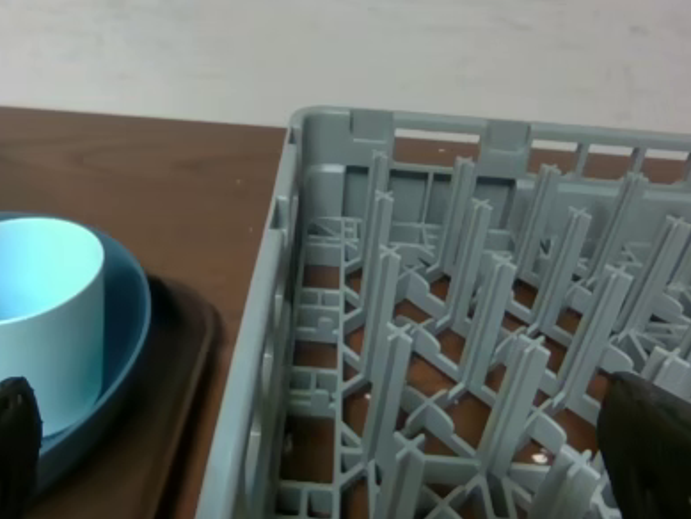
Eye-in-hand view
Is the light blue cup more or less of a hazard to an arm working on the right side of the view than to one on the left?
Answer: Less.
To protect a centred gripper from the brown tray seen at (103, 502), on which side should a bumper pad go, right or left?
Answer: Left.
Suppose two copies of the light blue cup slid sideways at the same speed in opposite directions. Which way, right or left, is the one that exits the photo last going?
Answer: Right.
Which half of the photo, right or left, would you crop off to keep the part of the brown tray seen at (103, 502)?
Answer: Right.
